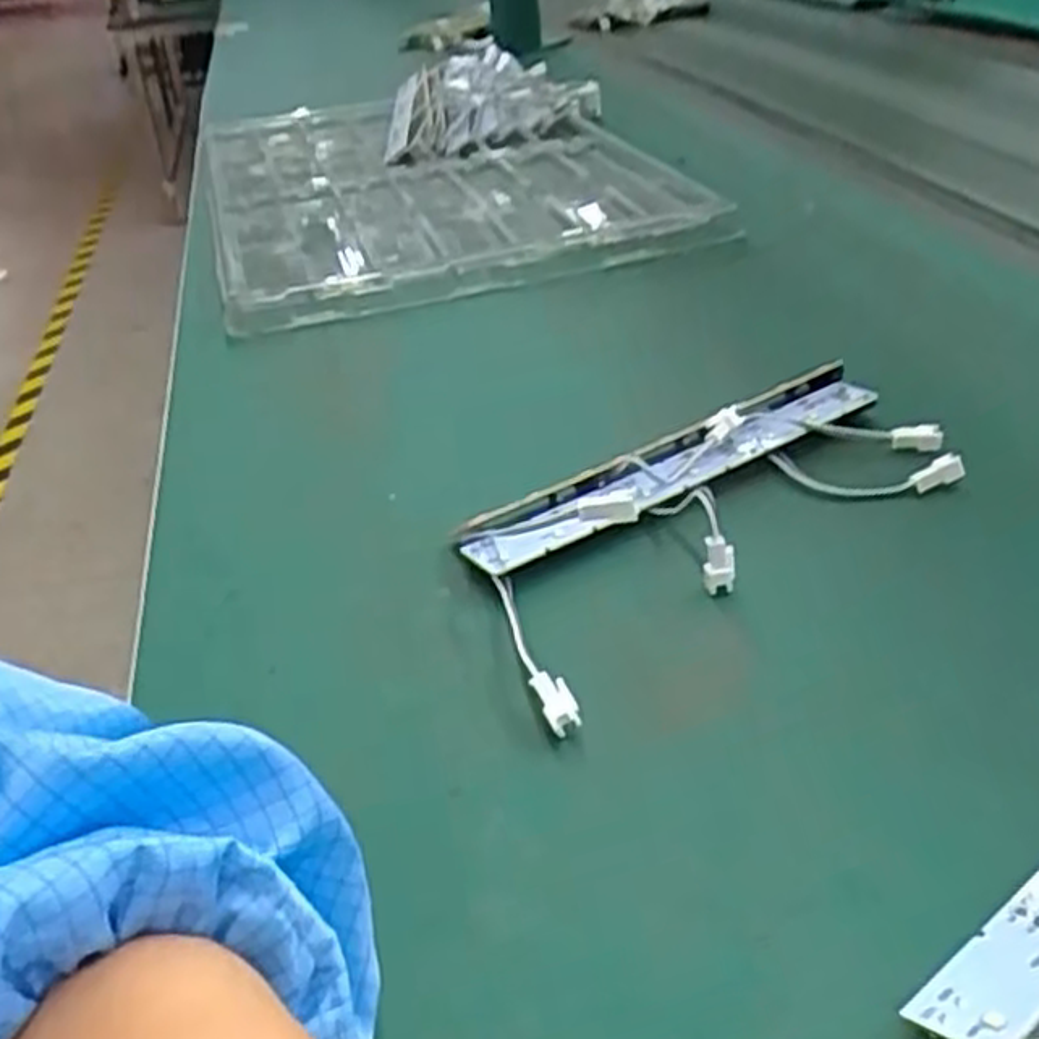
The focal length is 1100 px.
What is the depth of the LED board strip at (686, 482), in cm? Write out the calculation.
Edges: (529, 689), (938, 424)
True size ≈ 18.3 cm
Size in the image = √((938 − 529)² + (689 − 424)²) = 487 px
Depth = focal length × true size ÷ size in the image = 1100 × 18.3 ÷ 487 = 41.3 cm
